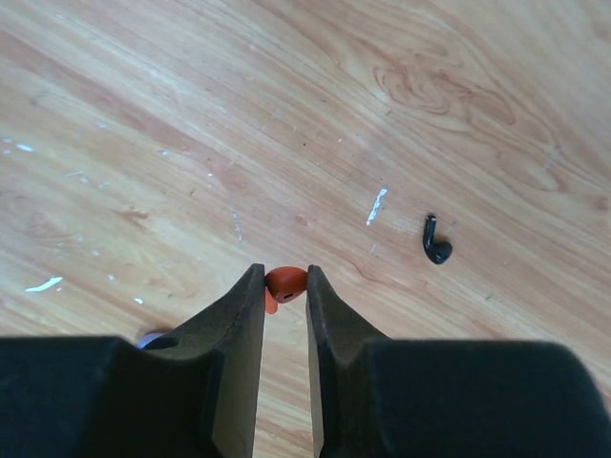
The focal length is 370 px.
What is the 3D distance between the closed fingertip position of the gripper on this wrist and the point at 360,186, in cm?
9.8

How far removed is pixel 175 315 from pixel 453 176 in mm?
220

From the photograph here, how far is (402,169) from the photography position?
0.721 feet

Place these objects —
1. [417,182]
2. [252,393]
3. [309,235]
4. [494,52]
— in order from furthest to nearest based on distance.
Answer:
[309,235] > [417,182] > [494,52] > [252,393]

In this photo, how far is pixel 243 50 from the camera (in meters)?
0.196

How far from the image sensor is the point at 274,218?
240mm

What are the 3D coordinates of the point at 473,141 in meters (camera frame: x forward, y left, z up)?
(0.210, -0.097, 0.048)

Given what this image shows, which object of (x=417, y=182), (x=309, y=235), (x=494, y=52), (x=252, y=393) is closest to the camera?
(x=252, y=393)

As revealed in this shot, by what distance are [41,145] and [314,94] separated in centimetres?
17.1

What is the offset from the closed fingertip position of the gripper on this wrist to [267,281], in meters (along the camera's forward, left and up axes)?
(-0.005, 0.007, -0.002)

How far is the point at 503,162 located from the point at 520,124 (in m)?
0.022

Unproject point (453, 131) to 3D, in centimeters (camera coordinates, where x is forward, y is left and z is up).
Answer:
(20.8, -8.5, 5.4)

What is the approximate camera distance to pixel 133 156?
227mm

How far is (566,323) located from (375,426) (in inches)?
11.70

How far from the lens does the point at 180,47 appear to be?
0.645 feet

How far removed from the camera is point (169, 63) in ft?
0.659

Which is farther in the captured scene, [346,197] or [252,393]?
[346,197]

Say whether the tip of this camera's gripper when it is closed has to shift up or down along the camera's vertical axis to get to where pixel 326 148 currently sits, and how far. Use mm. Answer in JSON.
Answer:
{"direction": "up", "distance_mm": 65}

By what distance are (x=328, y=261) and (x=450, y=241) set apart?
0.080 meters

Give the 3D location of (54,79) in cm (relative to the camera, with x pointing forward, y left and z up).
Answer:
(20.8, 14.0, 8.3)

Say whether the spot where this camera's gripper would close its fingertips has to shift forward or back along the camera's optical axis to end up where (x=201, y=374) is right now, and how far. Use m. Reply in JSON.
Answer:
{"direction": "back", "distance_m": 0.097}

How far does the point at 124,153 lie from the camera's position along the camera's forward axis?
0.226m

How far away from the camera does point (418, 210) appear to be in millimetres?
231

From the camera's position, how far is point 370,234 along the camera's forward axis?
241mm

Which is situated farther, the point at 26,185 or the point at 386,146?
the point at 26,185

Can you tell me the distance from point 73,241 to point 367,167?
0.206m
